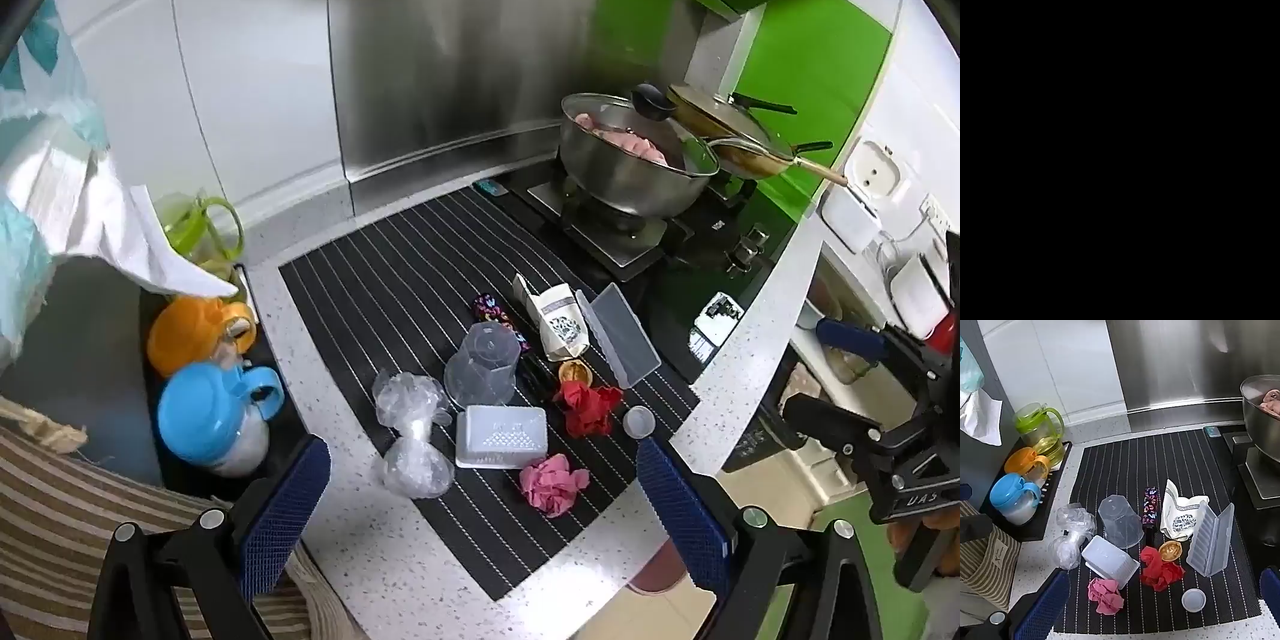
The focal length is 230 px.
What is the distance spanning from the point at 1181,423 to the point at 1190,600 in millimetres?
428

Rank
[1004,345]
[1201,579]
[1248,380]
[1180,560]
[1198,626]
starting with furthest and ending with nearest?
[1004,345], [1248,380], [1180,560], [1201,579], [1198,626]

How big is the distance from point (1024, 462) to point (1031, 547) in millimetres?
177

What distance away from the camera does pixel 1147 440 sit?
55.0 cm

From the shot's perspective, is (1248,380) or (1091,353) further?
(1091,353)

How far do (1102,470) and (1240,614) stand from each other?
1.285 ft

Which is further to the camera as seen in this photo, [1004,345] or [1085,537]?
[1004,345]

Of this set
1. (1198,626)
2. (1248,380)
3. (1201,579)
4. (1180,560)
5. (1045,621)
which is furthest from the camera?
(1248,380)

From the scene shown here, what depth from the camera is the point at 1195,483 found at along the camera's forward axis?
0.411 m

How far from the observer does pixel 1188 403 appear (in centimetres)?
52.2

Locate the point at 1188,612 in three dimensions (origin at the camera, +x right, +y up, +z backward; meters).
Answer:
(0.085, -0.176, -0.257)

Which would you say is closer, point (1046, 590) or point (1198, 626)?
point (1046, 590)

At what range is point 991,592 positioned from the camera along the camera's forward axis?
1.036ft

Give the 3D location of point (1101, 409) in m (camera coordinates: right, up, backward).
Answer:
(-0.052, 0.177, -0.563)

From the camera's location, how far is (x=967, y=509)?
1.076ft

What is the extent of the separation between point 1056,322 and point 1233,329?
38.1cm

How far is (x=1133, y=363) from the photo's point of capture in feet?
1.555

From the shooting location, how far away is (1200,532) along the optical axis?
1.012 ft

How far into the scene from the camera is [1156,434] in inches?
21.97

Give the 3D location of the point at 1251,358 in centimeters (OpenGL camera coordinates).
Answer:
(28.8, 29.9, -42.1)

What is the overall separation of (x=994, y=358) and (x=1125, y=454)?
428 mm

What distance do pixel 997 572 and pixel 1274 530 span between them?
46.8 centimetres

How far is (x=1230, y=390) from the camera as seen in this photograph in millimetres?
487
